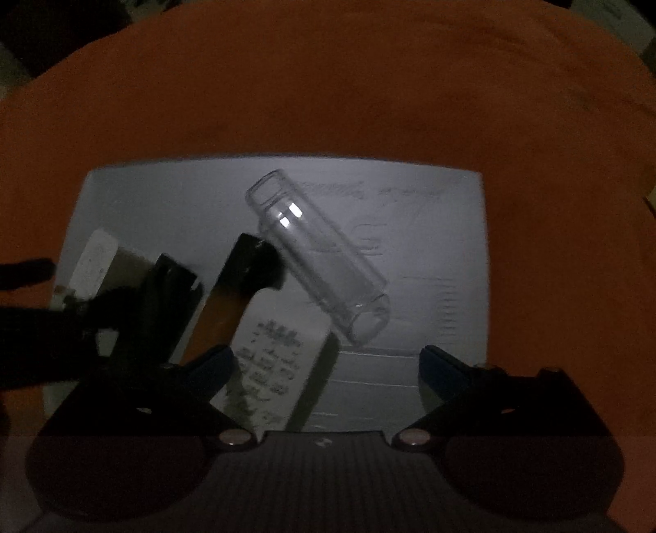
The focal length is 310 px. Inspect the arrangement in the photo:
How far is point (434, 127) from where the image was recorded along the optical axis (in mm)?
231

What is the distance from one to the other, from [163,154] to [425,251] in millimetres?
254

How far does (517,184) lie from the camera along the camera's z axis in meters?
0.213

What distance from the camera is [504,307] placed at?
0.194 m

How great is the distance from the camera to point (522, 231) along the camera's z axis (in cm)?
20.5

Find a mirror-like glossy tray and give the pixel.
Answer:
(443, 229)

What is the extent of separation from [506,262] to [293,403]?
0.176 m

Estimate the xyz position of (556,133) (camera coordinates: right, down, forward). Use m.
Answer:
(0.228, -0.147, 0.221)

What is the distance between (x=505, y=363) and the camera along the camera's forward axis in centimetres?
18.5

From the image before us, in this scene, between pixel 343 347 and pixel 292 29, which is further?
pixel 292 29

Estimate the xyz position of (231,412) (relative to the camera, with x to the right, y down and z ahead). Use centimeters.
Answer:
(-5.4, 7.3, 15.1)

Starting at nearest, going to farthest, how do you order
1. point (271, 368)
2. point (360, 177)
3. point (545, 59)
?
point (271, 368)
point (360, 177)
point (545, 59)

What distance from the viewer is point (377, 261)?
18.5cm

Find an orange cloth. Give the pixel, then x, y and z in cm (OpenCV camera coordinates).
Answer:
[328, 90], at (-0.2, -17.7, 25.0)

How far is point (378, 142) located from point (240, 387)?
207 mm

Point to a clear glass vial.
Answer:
[320,254]

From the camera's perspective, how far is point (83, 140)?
276mm

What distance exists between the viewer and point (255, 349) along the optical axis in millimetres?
161

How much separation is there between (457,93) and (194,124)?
25.9 centimetres

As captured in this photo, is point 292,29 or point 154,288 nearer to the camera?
point 154,288
